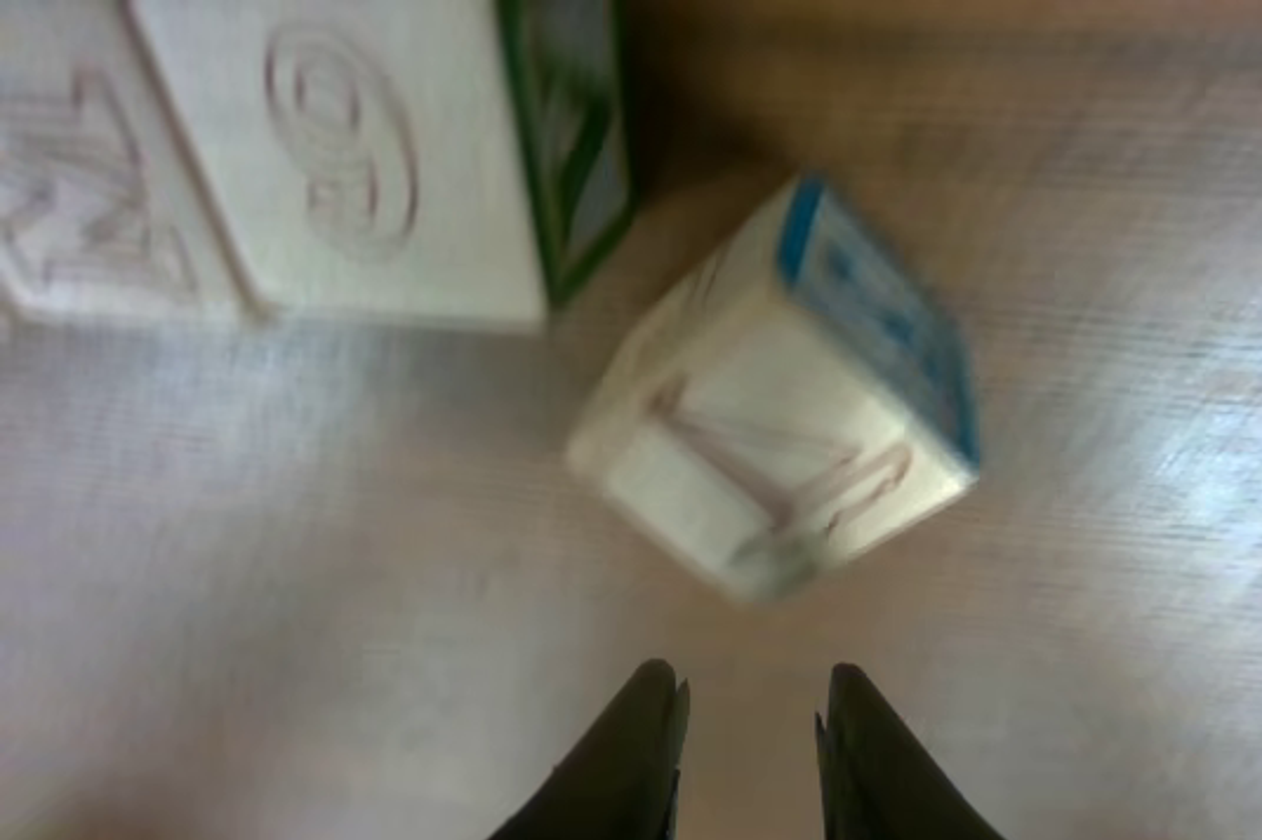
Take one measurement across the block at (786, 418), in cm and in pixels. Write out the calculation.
True span ≈ 4.1 cm
Edge pixels: (657, 537), (921, 295)
Apparent span = √((921 − 657)² + (537 − 295)²) = 358 px
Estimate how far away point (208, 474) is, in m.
0.133
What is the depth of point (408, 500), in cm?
12.9
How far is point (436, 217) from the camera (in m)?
0.064
